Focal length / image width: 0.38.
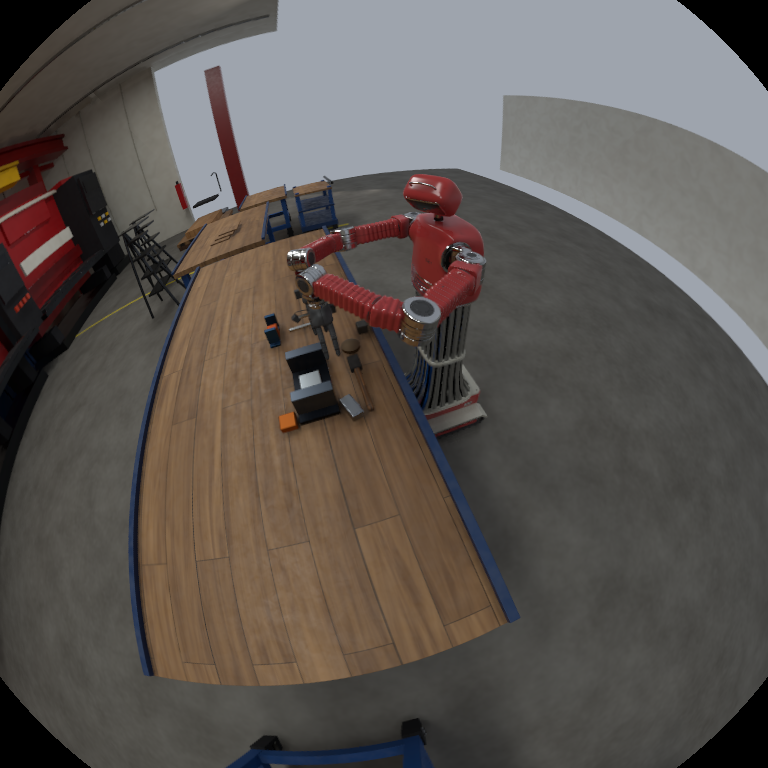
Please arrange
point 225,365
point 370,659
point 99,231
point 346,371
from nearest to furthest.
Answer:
1. point 370,659
2. point 346,371
3. point 225,365
4. point 99,231

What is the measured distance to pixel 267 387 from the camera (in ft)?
3.481

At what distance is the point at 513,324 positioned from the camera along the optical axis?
2.473m

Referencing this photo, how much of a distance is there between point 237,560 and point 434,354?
3.851ft

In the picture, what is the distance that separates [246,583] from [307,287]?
0.846 m

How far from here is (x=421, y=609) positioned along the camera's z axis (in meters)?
0.565

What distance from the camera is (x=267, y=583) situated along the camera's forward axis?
616 millimetres

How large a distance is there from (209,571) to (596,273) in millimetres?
4803

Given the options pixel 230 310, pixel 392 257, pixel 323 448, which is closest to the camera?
pixel 323 448

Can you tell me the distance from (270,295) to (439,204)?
3.502 ft

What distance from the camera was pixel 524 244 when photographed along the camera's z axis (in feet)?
11.949

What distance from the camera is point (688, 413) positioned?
1.641 metres

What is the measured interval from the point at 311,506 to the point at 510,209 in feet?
20.633

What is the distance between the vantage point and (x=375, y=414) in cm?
95.1

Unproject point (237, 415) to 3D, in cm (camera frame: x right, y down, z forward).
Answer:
(-54.5, 11.7, 98.5)

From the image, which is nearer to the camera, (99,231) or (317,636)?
(317,636)

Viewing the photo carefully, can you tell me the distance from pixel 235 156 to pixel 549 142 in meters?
9.233

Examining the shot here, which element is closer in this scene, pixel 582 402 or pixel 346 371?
pixel 346 371

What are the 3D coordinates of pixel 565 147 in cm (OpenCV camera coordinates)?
(539.2, -702.6, 539.0)

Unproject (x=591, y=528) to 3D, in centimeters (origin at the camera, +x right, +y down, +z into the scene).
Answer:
(125.8, 87.6, 129.7)

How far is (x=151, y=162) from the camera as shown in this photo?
450.3 centimetres

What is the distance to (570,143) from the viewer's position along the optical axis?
5142mm

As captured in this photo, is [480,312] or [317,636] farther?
[480,312]
